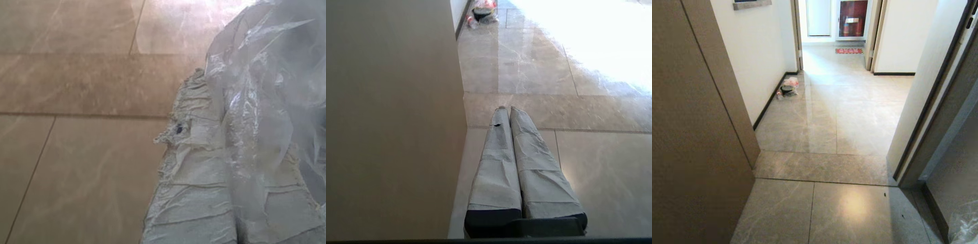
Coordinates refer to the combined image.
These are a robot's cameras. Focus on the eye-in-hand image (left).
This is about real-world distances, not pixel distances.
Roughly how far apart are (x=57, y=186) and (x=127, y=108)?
0.268 m

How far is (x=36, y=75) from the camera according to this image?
1132mm

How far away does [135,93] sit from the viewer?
104.6 cm

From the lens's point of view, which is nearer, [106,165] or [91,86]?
[106,165]

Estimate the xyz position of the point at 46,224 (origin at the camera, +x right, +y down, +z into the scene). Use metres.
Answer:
(-0.247, 0.217, 0.829)

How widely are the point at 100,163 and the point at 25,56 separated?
0.498m

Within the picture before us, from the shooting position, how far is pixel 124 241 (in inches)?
30.95

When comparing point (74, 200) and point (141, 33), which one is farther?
point (141, 33)

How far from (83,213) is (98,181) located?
0.273ft

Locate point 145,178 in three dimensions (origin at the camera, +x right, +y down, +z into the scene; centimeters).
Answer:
(-4.0, 12.7, 87.5)

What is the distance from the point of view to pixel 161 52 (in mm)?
1143

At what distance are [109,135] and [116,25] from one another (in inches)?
18.00

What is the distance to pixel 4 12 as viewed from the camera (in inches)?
53.82

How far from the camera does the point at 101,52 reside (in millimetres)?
1166

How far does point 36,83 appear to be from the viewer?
3.643ft

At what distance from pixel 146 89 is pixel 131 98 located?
0.048 metres

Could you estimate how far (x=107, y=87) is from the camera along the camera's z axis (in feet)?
3.511

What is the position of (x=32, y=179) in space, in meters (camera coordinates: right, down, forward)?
(-0.303, 0.132, 0.906)

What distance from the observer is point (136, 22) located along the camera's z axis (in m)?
1.251

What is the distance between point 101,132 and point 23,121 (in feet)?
0.727
